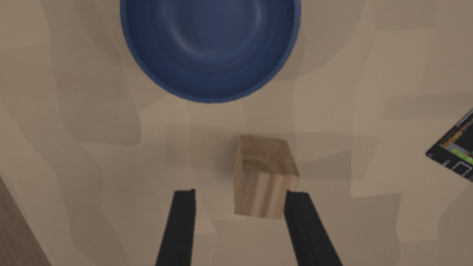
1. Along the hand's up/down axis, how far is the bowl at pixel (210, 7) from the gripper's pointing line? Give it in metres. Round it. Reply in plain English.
In the gripper's frame, the bowl sits relative to its pointing line, up or down, at 0.07 metres up.
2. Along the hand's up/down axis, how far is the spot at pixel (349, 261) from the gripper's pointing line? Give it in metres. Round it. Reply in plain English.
In the gripper's frame, the spot at pixel (349, 261) sits relative to its pointing line, up or down, at 0.14 metres down.
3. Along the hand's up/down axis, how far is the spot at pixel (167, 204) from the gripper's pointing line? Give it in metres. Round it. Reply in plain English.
In the gripper's frame, the spot at pixel (167, 204) sits relative to its pointing line, up or down, at 0.08 metres down.
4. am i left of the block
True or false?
True
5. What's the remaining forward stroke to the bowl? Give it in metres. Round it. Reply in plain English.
In the pointing direction, the distance still to close between the jaws and the bowl is 0.07 metres.
